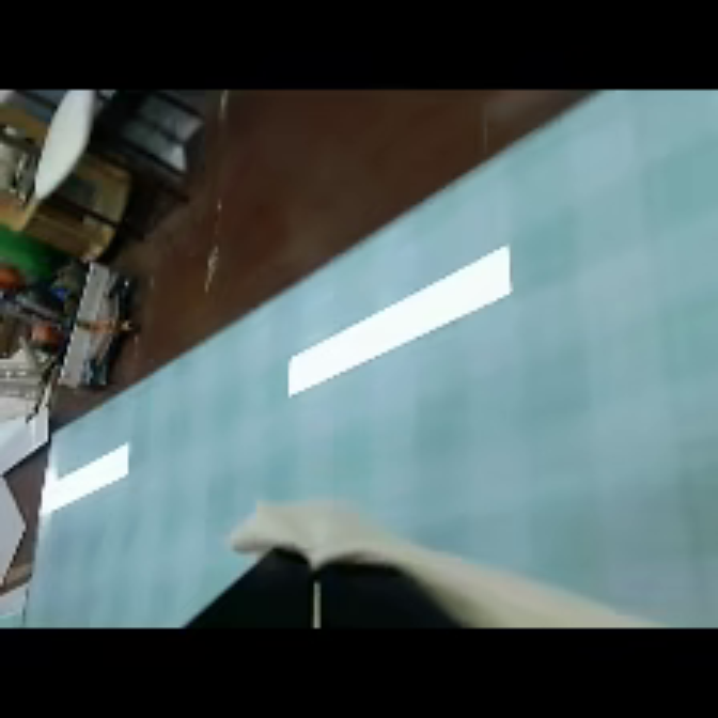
(1) Along the viewing direction, how far away is point column 633, row 197?
Options: 7.7 cm | 37.0 cm | 16.9 cm
Solution: 37.0 cm
(2) depth of point column 123, row 370
Options: 462.6 cm | 927.3 cm | 230.8 cm | 1858.9 cm
Solution: 230.8 cm
(3) Can you tell how far point column 363, row 466 is from the camera?
Options: 102.2 cm | 47.7 cm | 149.6 cm | 69.8 cm
Solution: 47.7 cm
(4) Distance of point column 527, row 193 from the lens?
Options: 42.6 cm | 20.2 cm
Solution: 42.6 cm
